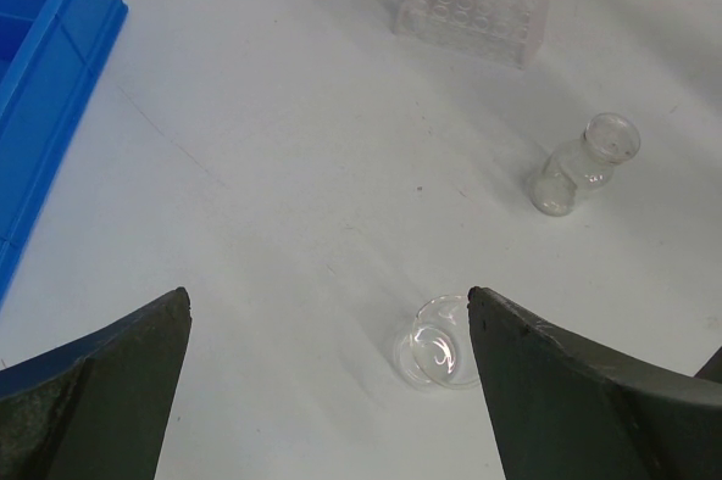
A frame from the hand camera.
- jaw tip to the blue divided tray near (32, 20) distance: 38 centimetres
